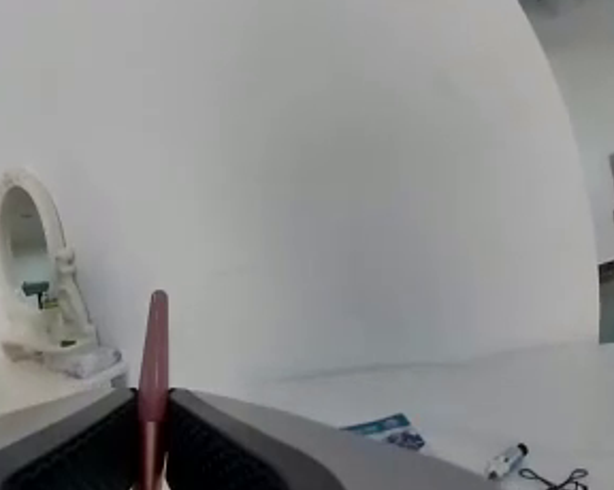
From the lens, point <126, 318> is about 90.0 cm away.
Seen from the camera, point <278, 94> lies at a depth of 72.1 cm.
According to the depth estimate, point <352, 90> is 68.7 cm from the camera.
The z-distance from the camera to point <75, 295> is 92.2 cm.
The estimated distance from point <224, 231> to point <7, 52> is 147.0 cm.
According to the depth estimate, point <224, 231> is 78.8 cm from the camera.
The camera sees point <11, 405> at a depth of 57.0 cm.
